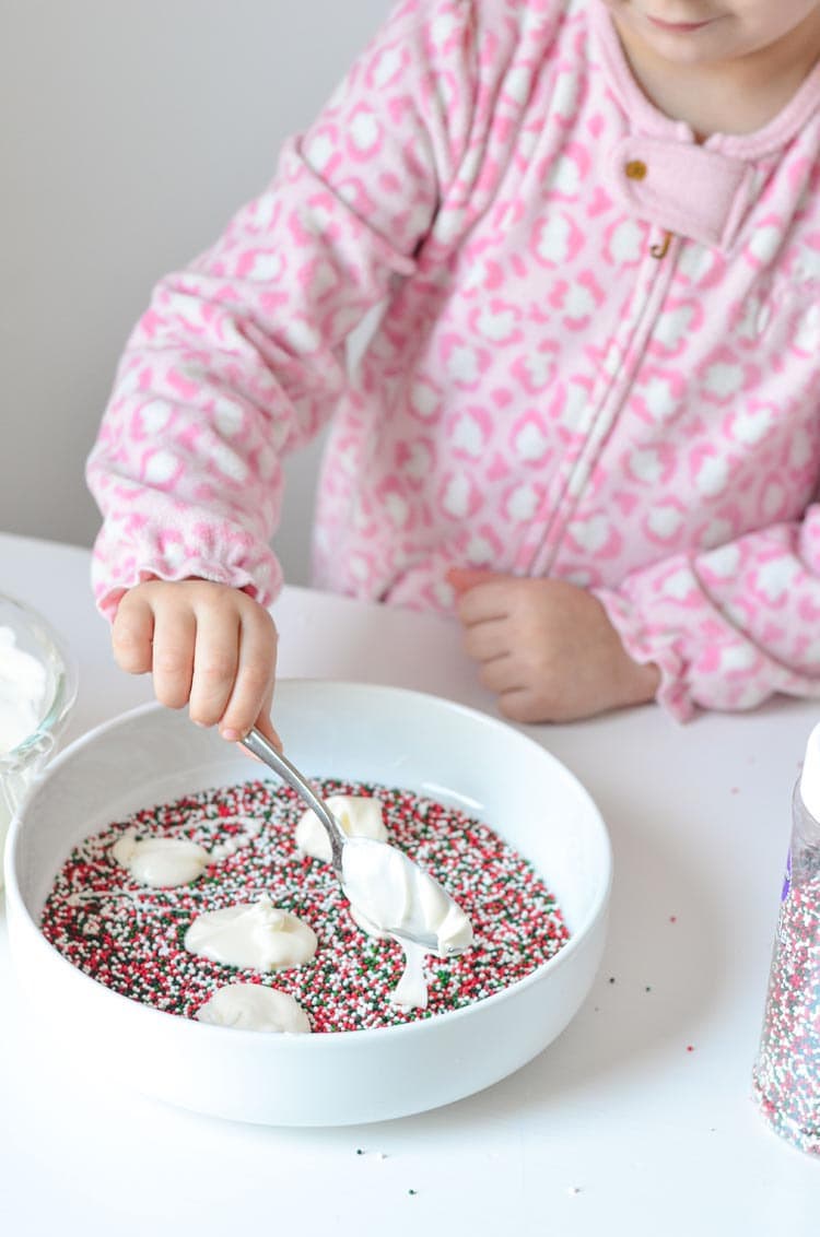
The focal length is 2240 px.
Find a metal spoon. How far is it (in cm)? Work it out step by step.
Location: (346, 843)
Endpoints: (248, 733), (449, 956)
Size in the image = sqrt((449 - 248)**2 + (956 - 733)**2) = 300 px
Real size ~ 10.5 cm
Distance from the camera = focal length * real size / size in the image = 2240 * 10.5 / 300 = 78.4 cm
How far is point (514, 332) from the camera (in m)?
0.975
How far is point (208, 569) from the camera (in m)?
0.807
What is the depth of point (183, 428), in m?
0.864
